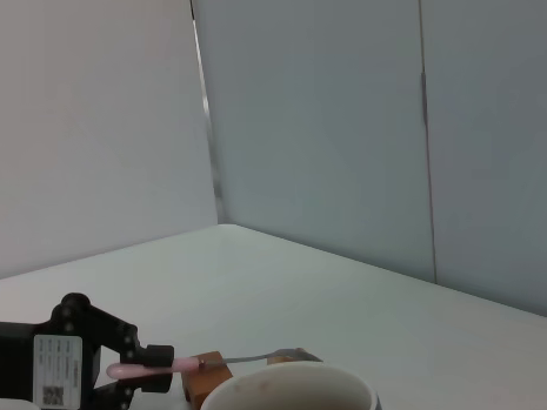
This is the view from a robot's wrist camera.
Query: Tell me how far into the scene the pink handle at (x=185, y=364) sits, measured from the camera.
Result: 0.489 m
Query: From the camera, how far is the spot at (x=334, y=341)?
Result: 0.588 m
Query: Range to the spot at (x=44, y=297)?
Result: 0.781 m
Query: the depth at the spot at (x=212, y=311)?
Result: 0.685 m
Query: Find the real distance, not the image one, between the spot at (x=539, y=404) and the pink handle at (x=185, y=364).
Result: 0.236 m
